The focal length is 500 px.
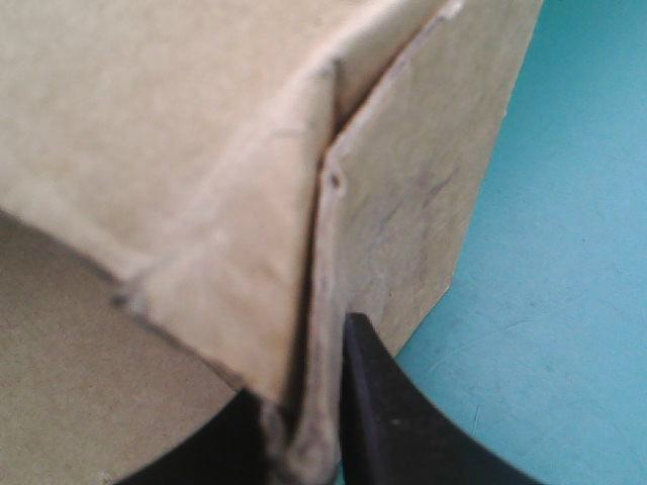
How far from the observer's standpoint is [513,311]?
0.223m

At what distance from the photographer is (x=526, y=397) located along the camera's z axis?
210 mm

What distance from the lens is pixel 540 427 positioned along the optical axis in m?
0.205

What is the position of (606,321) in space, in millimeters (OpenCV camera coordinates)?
(121, 44, 214)

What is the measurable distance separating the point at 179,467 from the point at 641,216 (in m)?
0.233

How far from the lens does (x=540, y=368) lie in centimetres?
21.3

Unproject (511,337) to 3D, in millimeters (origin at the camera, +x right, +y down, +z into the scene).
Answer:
(82, 52, 219)

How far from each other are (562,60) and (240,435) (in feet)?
0.863

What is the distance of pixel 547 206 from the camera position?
237 millimetres

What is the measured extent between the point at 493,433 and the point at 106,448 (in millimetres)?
168

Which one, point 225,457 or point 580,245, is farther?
point 580,245

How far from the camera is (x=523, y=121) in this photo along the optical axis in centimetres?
25.5

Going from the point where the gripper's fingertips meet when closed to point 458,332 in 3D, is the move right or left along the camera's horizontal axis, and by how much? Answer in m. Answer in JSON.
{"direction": "right", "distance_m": 0.060}

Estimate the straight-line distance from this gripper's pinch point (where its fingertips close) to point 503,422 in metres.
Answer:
0.125

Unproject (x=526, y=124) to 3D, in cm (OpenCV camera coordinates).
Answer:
(10.3, -4.8, 25.4)

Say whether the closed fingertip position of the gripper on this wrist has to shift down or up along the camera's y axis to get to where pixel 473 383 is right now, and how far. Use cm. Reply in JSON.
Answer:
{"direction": "down", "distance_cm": 3.9}

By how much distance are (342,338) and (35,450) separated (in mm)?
199

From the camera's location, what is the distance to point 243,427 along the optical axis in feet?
0.238

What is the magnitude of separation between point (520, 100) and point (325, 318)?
208 millimetres

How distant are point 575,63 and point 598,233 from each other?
9.4 cm

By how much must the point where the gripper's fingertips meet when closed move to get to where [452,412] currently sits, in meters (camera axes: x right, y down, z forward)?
(0.054, 0.050, 0.091)

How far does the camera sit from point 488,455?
0.219 feet

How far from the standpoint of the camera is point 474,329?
0.224m

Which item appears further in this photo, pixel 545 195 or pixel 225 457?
pixel 545 195

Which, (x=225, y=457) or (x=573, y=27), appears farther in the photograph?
(x=573, y=27)
